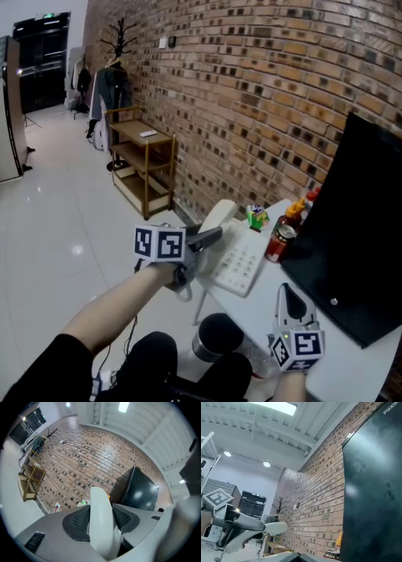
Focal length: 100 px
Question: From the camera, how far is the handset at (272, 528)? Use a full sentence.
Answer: From the viewpoint of this photo, the handset at (272, 528) is 27 centimetres away.

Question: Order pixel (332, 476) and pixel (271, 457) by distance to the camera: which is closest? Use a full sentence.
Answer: Looking at pixel (332, 476) and pixel (271, 457), what sits nearer the lens is pixel (332, 476).

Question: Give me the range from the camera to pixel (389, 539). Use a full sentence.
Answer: The estimated depth of pixel (389, 539) from the camera is 10 centimetres.

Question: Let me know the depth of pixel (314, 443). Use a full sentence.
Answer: Looking through the camera, pixel (314, 443) is about 220 centimetres away.

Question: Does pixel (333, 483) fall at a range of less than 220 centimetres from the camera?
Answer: yes

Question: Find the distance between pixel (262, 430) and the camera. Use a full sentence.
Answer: The image puts pixel (262, 430) at a depth of 225 centimetres.

